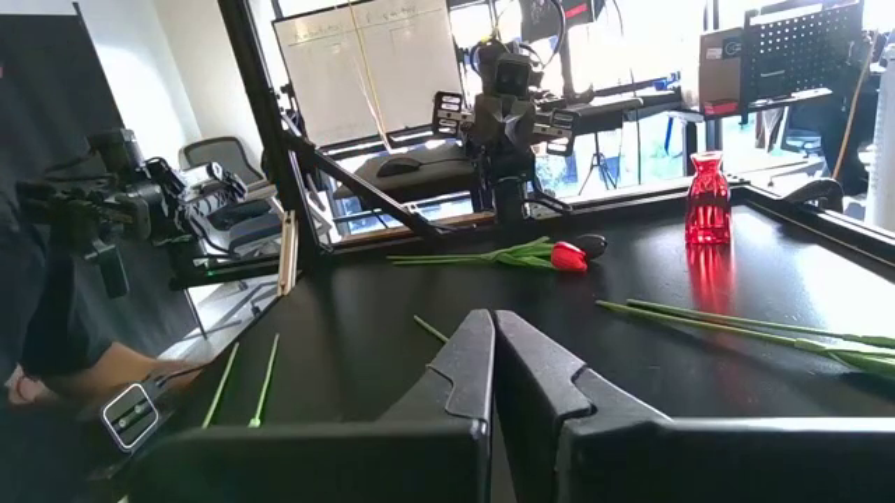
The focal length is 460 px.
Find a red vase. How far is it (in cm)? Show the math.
Pixel: (706, 221)
Opposite edges: (708, 152), (708, 243)
Apparent size = 243 - 152 = 91 px
Real size ≈ 11.4 cm
Depth = focal length * real size / apparent size = 460 * 11.4 / 91 = 57.6 cm
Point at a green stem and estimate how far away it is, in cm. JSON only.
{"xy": [225, 376], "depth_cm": 49.0}
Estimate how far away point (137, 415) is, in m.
0.403
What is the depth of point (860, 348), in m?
0.332
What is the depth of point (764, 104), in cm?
211.5
